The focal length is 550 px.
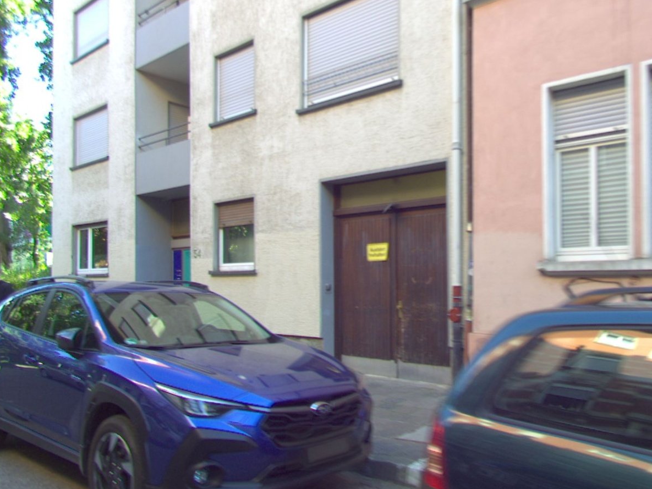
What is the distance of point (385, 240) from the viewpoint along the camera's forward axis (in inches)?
321

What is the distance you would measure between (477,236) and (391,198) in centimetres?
191

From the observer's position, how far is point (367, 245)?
331 inches

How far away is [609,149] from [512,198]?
1145 millimetres

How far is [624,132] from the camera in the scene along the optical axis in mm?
5523

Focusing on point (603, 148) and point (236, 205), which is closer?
point (603, 148)

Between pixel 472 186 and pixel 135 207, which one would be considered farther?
pixel 135 207

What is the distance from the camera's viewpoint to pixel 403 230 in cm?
789

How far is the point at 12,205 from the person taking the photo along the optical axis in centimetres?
2260

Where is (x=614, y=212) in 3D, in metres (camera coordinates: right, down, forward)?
(3.08, -0.34, 5.58)

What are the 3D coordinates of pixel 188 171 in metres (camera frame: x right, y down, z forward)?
(-2.72, -1.41, 11.48)

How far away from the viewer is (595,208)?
5.76 metres

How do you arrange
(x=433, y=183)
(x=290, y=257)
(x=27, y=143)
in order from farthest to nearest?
(x=27, y=143)
(x=290, y=257)
(x=433, y=183)

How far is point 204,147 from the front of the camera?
11.0m

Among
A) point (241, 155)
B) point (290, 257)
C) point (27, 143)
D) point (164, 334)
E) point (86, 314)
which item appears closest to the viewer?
point (86, 314)

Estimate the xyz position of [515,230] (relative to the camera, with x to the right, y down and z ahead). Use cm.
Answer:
(218, -16, 610)

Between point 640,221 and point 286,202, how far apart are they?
559 cm

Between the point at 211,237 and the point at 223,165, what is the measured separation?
1.36 meters

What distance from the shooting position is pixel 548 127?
591 centimetres

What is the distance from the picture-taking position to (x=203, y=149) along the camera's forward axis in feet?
36.1

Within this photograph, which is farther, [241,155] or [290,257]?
[241,155]

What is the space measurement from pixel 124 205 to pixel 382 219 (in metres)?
7.47

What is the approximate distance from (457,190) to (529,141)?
1094mm
